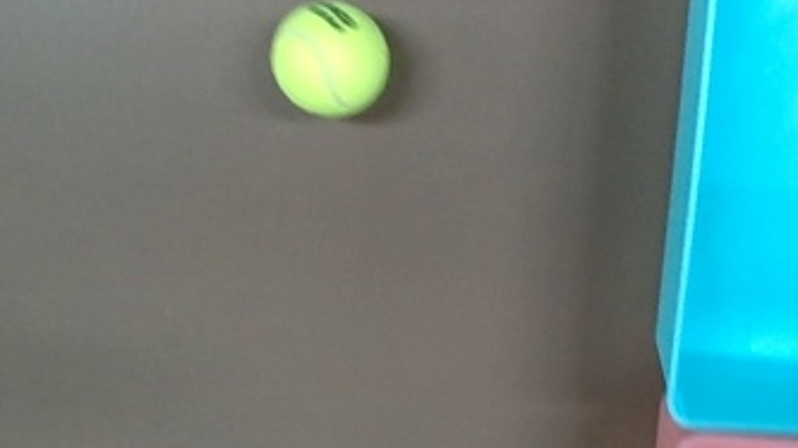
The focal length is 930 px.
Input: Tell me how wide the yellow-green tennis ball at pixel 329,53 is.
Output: 6.7 centimeters
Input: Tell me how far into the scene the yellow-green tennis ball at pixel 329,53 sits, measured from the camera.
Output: 51.8 centimeters
